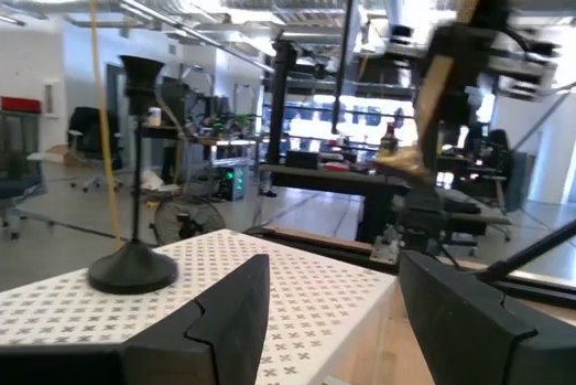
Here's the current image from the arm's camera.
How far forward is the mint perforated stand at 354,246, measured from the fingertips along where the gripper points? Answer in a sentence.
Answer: I'd need a view that shows the mint perforated stand, and this one doesn't.
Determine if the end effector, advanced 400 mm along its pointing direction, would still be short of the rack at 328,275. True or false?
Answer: False
